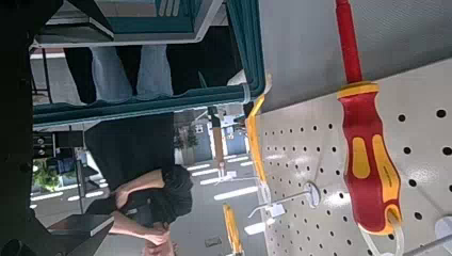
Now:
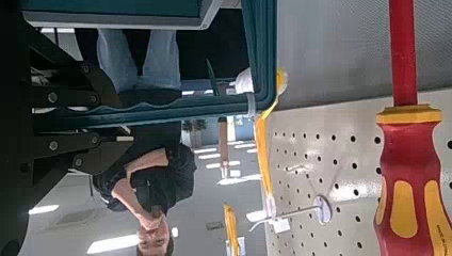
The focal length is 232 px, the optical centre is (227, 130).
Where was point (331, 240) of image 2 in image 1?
[321, 221]
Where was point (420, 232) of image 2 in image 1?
[372, 172]
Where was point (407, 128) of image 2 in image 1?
[356, 98]
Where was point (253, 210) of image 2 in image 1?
[250, 223]
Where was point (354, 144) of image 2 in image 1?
[332, 131]
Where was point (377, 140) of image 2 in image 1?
hidden
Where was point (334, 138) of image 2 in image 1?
[315, 128]
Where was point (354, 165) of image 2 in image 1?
[334, 149]
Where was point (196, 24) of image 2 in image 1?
[190, 37]
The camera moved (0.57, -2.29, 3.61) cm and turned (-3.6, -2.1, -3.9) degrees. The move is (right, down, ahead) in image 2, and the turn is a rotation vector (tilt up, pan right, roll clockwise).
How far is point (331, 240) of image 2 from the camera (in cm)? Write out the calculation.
Same point in image 1: (321, 221)
Lens distortion: small
Corrected for the turn = (321, 221) rotated by (3.6, 2.1, 3.9) degrees = (323, 212)
Disparity in y = 212 - 240 = -28 px
Pixels from centre = 212 - 130 = 82 px
Depth = (focal length * move down - pixels from centre * move ahead) / disparity = (232 * (-2.29) - 82 * 3.61) / (-28) = (-531.28 - 296.02) / (-28) = -827.3 / (-28) = 29.5 cm
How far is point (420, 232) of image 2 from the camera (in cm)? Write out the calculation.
Same point in image 1: (372, 172)
Lens distortion: small
Corrected for the turn = (372, 172) rotated by (3.6, 2.1, 3.9) degrees = (380, 168)
Disparity in y = 168 - 232 = -64 px
Pixels from centre = 168 - 130 = 38 px
Depth = (focal length * move down - pixels from centre * move ahead) / disparity = (232 * (-2.29) - 38 * 3.61) / (-64) = (-531.28 - 137.18) / (-64) = -668.46 / (-64) = 10.4 cm
